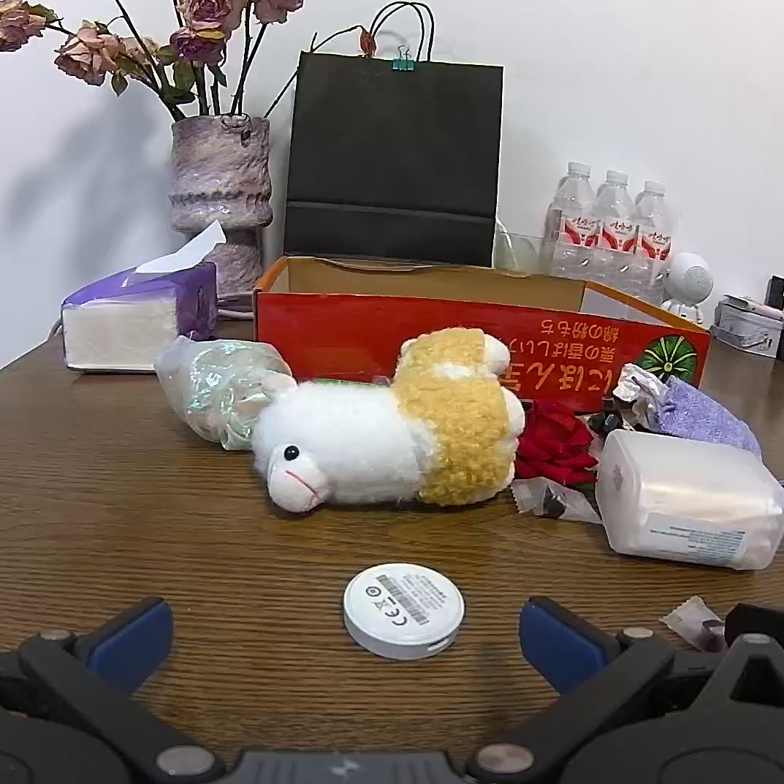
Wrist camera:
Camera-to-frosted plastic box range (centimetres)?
About 19.7 centimeters from the camera.
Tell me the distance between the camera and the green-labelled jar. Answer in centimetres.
This photo doesn't show any green-labelled jar.
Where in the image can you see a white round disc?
(404, 609)
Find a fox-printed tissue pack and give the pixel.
I can't see the fox-printed tissue pack here.
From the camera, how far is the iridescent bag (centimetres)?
Its depth is about 26.3 centimeters.
